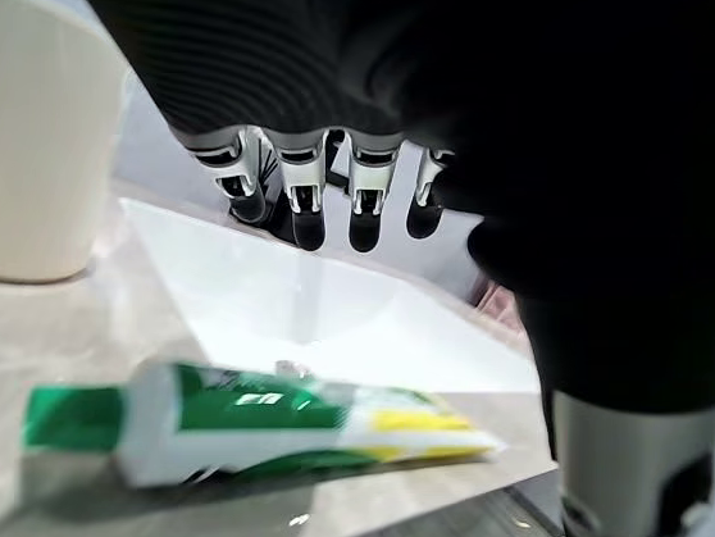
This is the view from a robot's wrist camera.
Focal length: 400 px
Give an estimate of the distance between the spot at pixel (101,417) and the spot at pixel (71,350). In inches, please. 3.2 in.
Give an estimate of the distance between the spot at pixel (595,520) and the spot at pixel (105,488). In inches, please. 5.4 in.
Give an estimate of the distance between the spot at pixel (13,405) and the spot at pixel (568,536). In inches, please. 6.7 in.
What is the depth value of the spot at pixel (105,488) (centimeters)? 12.3 cm.
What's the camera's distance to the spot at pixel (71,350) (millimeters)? 168 mm.
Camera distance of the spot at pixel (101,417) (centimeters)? 10.8 cm.
